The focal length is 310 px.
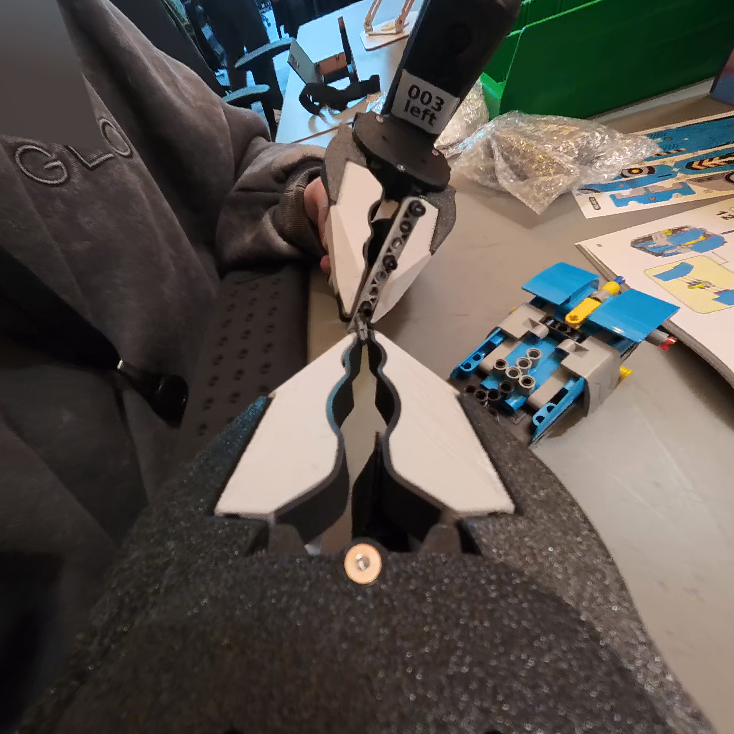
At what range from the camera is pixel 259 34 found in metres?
1.76

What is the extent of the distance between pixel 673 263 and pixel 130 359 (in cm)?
38.9

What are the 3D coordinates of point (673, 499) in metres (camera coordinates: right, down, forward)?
(0.155, 0.067, 0.156)

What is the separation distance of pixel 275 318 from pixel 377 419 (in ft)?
0.44

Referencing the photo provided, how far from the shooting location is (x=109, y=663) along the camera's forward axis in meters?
0.04

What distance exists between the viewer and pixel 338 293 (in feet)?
0.53

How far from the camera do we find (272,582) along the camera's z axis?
0.05 metres

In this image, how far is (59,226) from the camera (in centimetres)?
17.8

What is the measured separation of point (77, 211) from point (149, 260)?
0.153 feet

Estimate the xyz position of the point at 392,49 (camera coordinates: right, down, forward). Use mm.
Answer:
(60, -753, 731)

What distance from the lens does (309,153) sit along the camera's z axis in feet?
0.96

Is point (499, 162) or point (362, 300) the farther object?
point (499, 162)

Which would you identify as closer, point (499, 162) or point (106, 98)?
point (106, 98)

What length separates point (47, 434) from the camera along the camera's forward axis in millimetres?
164

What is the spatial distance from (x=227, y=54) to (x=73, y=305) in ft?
8.28

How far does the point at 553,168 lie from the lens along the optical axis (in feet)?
0.88

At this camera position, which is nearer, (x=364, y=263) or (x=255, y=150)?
(x=364, y=263)

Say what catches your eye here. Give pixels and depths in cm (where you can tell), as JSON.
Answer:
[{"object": "instruction booklet", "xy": [675, 286], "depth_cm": 20.9}, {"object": "beam", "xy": [393, 254], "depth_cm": 13.6}, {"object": "small dark pin", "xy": [361, 326]}]
